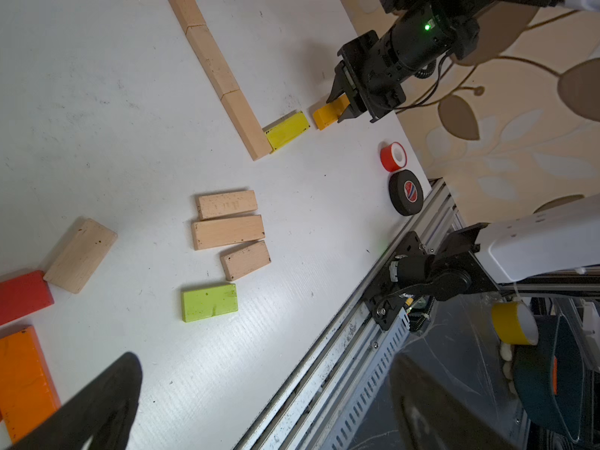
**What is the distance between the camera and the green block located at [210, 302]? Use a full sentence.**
The camera sees the green block located at [210, 302] at a depth of 10.7 in.

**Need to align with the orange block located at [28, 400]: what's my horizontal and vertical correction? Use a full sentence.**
The in-plane displacement between the gripper axis and the orange block located at [28, 400] amounts to 7.2 in to the left and 4.4 in down.

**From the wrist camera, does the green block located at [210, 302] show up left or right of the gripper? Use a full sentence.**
With respect to the fingers, the green block located at [210, 302] is located on the left.

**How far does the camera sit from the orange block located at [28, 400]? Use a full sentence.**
From where the picture was taken, the orange block located at [28, 400] is about 7.6 in away.

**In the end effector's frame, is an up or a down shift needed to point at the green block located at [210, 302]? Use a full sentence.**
In the gripper's own frame, pointing straight at the green block located at [210, 302] requires the gripper to move down.

